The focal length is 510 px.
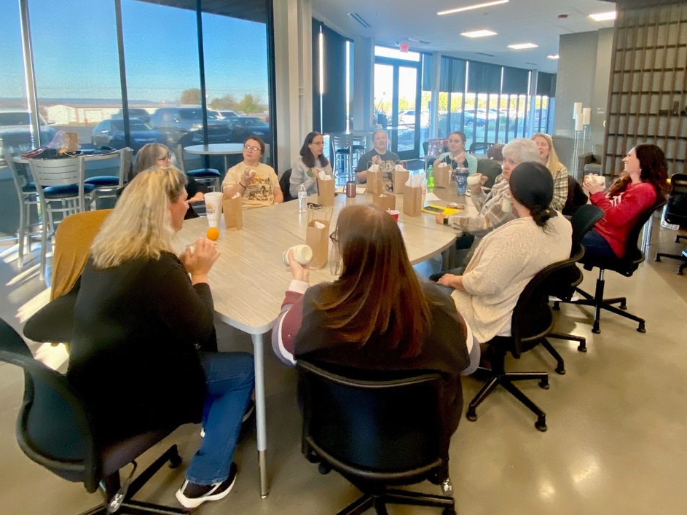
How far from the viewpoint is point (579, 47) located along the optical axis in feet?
28.2

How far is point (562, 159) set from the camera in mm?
8827

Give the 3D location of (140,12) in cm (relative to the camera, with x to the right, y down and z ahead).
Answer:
(-226, -274, 566)

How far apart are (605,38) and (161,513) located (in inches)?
361

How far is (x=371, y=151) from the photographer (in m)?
5.20

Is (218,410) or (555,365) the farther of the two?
(555,365)

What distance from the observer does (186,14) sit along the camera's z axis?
6026 mm

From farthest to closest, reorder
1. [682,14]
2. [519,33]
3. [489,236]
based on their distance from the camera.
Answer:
[519,33] → [682,14] → [489,236]

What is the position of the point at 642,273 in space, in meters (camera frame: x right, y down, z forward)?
(2.45, 0.13, 4.22)

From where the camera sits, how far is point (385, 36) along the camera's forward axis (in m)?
9.23

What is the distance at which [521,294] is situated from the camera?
6.68ft

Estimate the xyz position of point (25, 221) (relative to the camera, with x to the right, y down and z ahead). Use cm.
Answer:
(-295, -33, 467)

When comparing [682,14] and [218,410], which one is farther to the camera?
[682,14]

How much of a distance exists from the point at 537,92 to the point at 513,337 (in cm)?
1592

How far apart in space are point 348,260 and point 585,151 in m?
8.75

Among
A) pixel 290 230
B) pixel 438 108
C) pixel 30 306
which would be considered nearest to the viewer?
pixel 290 230

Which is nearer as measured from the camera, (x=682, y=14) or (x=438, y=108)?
(x=682, y=14)

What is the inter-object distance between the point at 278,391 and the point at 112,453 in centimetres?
115

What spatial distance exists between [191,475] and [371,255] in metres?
1.06

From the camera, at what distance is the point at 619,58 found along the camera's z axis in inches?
245

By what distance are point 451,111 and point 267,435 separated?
12.0m

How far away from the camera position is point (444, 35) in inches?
355

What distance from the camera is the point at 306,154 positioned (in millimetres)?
4151
